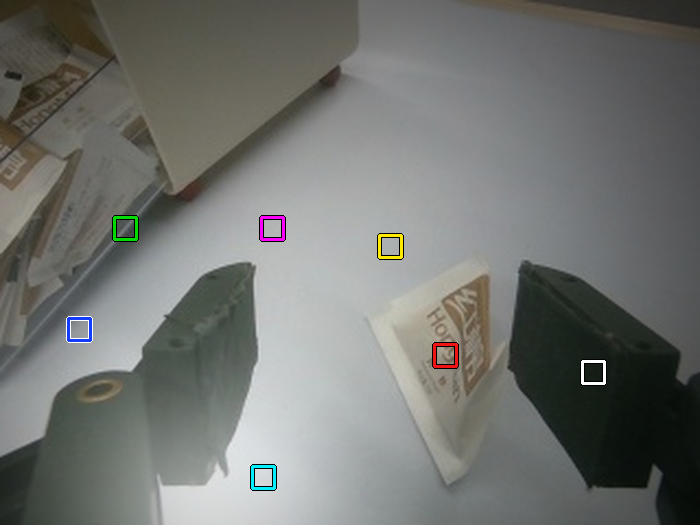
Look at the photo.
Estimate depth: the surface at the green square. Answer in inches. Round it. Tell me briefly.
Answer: It's 8 inches away.
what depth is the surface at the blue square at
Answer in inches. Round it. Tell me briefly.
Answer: It's roughly 8 inches from the lens.
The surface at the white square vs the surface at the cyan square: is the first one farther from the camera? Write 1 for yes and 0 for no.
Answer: 0
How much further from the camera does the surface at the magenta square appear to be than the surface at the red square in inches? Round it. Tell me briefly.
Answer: Something like 2 inches.
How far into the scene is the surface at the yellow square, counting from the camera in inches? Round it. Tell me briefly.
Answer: 8 inches, roughly.
